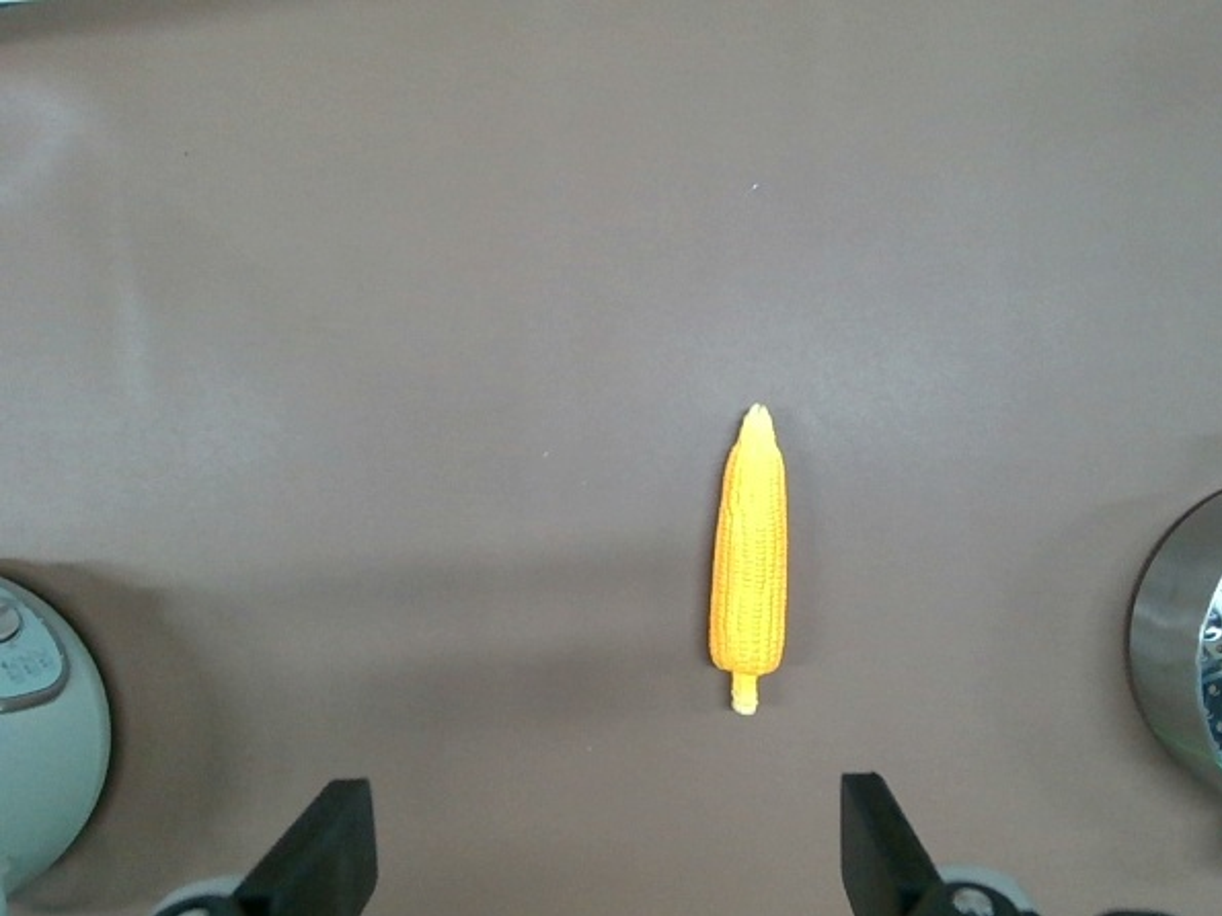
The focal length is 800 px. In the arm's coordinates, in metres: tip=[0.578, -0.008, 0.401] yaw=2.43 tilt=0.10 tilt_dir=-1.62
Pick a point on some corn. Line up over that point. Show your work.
Corn: at (746, 627)
Where the gripper would land: (678, 560)
Error right in the picture ≈ 0.046 m
Error up in the picture ≈ -0.040 m
Picture right, in the arm's axes = (cos(yaw), sin(yaw)) = (cos(2.43), sin(2.43)) = (-0.757, 0.653)
Picture up, in the arm's axes = (-sin(yaw), cos(yaw)) = (-0.653, -0.757)
Move = error right · picture right + error up · picture up = 0.046 · (-0.757, 0.653) + (-0.040) · (-0.653, -0.757) = (-0.009, 0.060) m
Goal = tip + move = (0.578, -0.008) + (-0.009, 0.060) = (0.569, 0.052) m
Length of the move = √((-0.009)² + 0.060²) = 0.061 m
Lined up already (within 0.02 m)? 0.061 ≥ 0.02, so no
